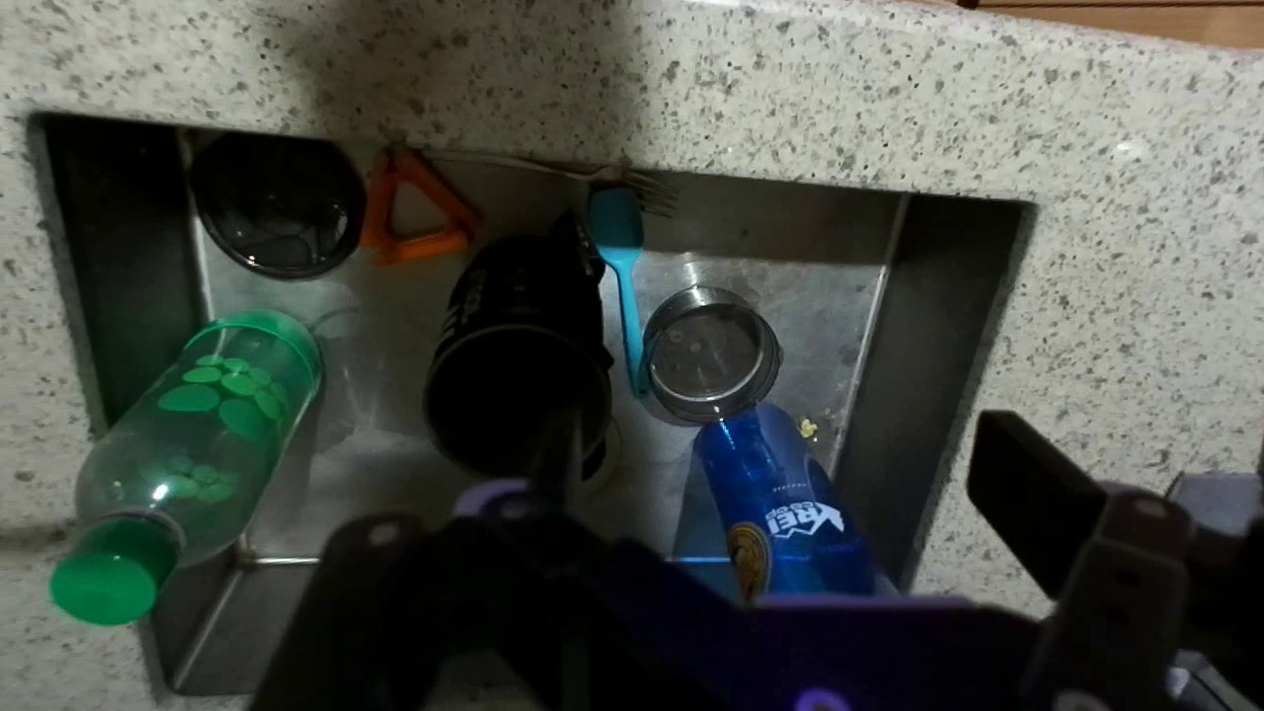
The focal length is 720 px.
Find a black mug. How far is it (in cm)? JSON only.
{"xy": [515, 403], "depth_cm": 45.4}
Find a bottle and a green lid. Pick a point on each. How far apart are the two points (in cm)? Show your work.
Bottle: pixel (182, 462), depth ≈ 36.5 cm
Green lid: pixel (112, 574), depth ≈ 31.8 cm
Gap in the image plane ≈ 4.2 cm
Depth gap = 36.5 − 31.8 = 4.7 cm
Total distance = √(gap in the image plane² + depth gap²) = √(4.2² + 4.7²) = 6.3 cm
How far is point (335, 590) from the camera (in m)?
0.095
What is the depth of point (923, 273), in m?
0.543
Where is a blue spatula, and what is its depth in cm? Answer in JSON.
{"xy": [616, 228], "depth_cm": 53.0}
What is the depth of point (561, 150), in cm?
36.7
